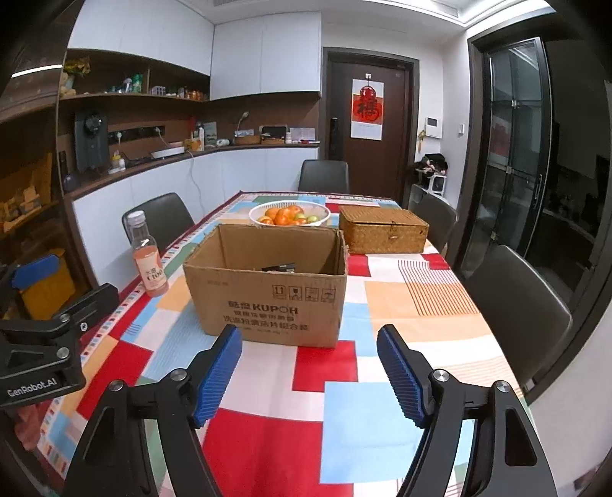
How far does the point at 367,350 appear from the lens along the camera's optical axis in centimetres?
36.5

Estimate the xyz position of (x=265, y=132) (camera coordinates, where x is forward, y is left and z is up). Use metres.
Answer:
(1.994, 0.429, 1.264)

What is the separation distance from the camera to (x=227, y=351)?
0.10m

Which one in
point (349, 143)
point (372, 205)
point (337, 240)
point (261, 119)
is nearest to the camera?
point (337, 240)

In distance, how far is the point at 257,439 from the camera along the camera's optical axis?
228 mm

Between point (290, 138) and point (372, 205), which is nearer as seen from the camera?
point (372, 205)

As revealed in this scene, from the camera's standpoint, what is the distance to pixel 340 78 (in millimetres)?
1856

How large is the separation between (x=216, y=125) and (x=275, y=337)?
243.9 cm

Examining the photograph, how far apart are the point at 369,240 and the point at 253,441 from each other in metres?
0.55

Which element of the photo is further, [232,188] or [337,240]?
[232,188]

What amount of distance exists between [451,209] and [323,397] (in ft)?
2.59

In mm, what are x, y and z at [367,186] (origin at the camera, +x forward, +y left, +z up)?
(2457, -635, 845)

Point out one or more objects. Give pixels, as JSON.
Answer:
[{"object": "patchwork tablecloth", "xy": [383, 382]}]

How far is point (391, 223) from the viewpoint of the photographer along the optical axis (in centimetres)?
61.6

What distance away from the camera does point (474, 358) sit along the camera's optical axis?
1.062ft

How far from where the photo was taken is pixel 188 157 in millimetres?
1400

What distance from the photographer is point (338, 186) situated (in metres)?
1.73

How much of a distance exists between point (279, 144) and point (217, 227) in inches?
70.09
